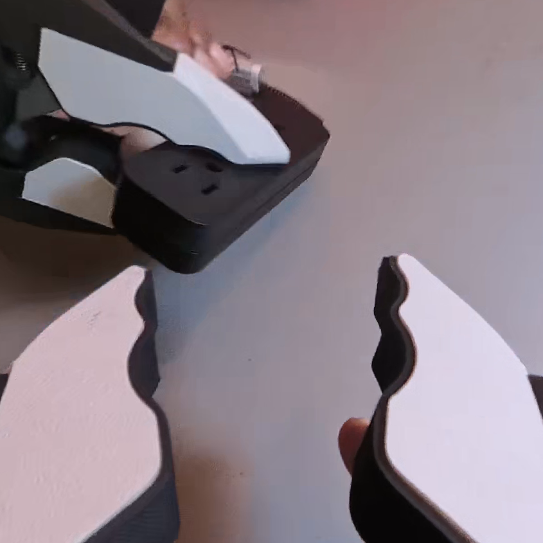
Report the point-to-point distance between pixel [404, 61] and pixel [64, 218].
A) 10.6 centimeters B) 21.9 centimeters

B) 21.9 centimeters

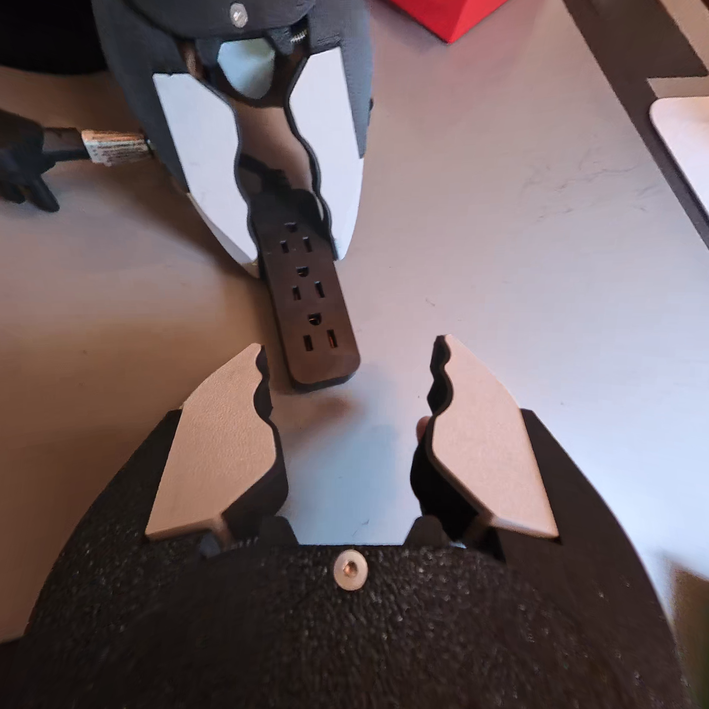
Report the point-to-point distance between pixel [314, 397] and pixel [300, 54].
A) 10.1 centimeters B) 16.2 centimeters C) 25.9 centimeters D) 6.3 centimeters

B) 16.2 centimeters

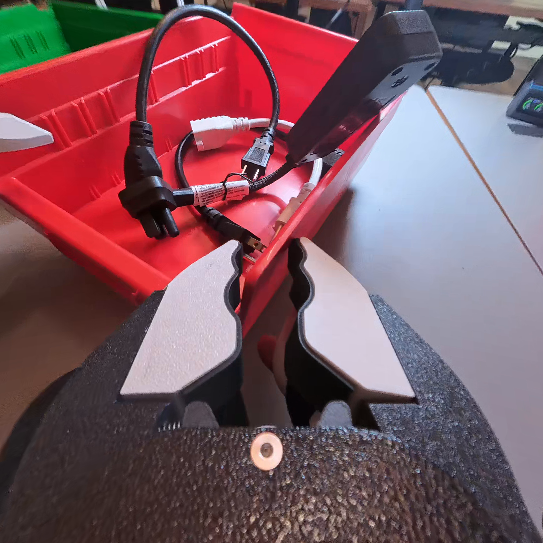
Report the point-to-point distance between pixel [108, 240] and pixel [460, 456].
A) 25.2 centimeters B) 11.0 centimeters C) 16.6 centimeters

C) 16.6 centimeters

